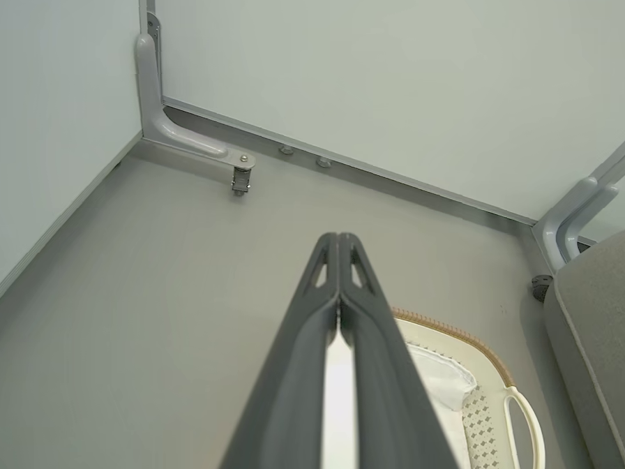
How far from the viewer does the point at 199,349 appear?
0.491 meters

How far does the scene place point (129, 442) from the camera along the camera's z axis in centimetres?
40.5

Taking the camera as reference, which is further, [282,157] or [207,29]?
[282,157]

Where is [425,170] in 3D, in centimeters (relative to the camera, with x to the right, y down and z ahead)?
(25.7, -14.5, 75.0)

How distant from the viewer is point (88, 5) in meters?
0.382

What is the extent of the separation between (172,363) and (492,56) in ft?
2.321

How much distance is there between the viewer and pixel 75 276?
509 millimetres

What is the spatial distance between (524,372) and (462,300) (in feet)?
0.539

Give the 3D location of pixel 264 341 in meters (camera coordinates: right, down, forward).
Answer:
(-0.071, 0.162, 0.522)

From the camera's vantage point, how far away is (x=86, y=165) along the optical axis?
487 mm

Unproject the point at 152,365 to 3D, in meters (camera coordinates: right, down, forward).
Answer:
(-0.212, 0.174, 0.462)

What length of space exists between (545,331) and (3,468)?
0.882 m

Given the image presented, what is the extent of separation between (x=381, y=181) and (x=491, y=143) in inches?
10.78

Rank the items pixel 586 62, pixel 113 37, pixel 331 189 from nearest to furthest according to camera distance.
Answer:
pixel 113 37 < pixel 586 62 < pixel 331 189

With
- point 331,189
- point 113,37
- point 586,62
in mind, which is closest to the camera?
point 113,37

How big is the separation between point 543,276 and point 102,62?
91.3 cm

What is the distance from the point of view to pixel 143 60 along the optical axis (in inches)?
20.38

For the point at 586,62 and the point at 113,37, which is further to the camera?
the point at 586,62

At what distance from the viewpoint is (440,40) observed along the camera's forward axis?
0.557 m

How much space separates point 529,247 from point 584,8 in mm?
557

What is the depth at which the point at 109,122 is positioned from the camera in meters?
0.507

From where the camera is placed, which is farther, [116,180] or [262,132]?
[262,132]

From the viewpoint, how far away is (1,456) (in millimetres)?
363
